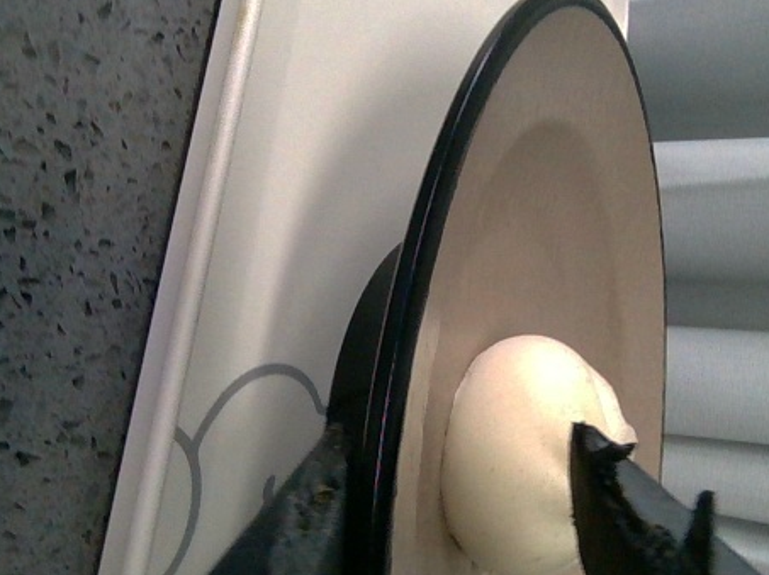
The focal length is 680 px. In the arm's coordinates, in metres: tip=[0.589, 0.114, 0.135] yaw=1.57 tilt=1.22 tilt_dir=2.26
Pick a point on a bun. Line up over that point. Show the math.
Bun: at (506, 474)
Spot straight below the gripper: (199, 427)
Error right in the picture ≈ 0.047 m
Error up in the picture ≈ -0.011 m
Picture right, in the arm's axes = (cos(yaw), sin(yaw)) = (cos(1.57), sin(1.57)) = (0.001, 1.000)
Picture up, in the arm's axes = (-sin(yaw), cos(yaw)) = (-1.000, 0.001)
Move = error right × picture right + error up × picture up = 0.047 × (0.001, 1.000) + (-0.011) × (-1.000, 0.001) = (0.011, 0.047) m
Goal = tip + move = (0.589, 0.114) + (0.011, 0.047) = (0.600, 0.161) m
Length of the move = √(0.011² + 0.047²) = 0.048 m
Lined up to begin with (within 0.02 m)? 0.048 ≥ 0.02, so no
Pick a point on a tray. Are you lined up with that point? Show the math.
Tray: at (362, 82)
Spot straight below the gripper: (199, 427)
Error right in the picture ≈ 0.045 m
Error up in the picture ≈ 0.081 m
Picture right, in the arm's axes = (cos(yaw), sin(yaw)) = (cos(1.57), sin(1.57)) = (0.001, 1.000)
Picture up, in the arm's axes = (-sin(yaw), cos(yaw)) = (-1.000, 0.001)
Move = error right × picture right + error up × picture up = 0.045 × (0.001, 1.000) + 0.081 × (-1.000, 0.001) = (-0.081, 0.045) m
Goal = tip + move = (0.589, 0.114) + (-0.081, 0.045) = (0.508, 0.159) m
Length of the move = √((-0.081)² + 0.045²) = 0.093 m
Lined up (within 0.02 m)? 0.093 ≥ 0.02, so no
